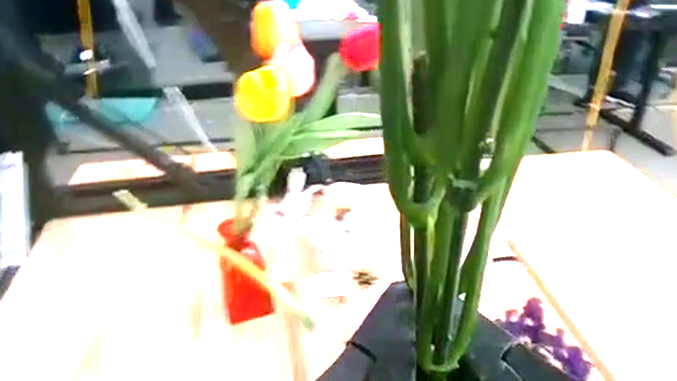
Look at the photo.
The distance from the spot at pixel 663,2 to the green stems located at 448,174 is 356.2cm.
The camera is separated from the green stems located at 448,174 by 6.7cm.
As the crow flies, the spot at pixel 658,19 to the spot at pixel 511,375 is 326.6cm.
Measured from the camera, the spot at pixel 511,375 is 6.0cm away.
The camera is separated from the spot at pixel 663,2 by 279.7cm.
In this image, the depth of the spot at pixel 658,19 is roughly 259.6cm.
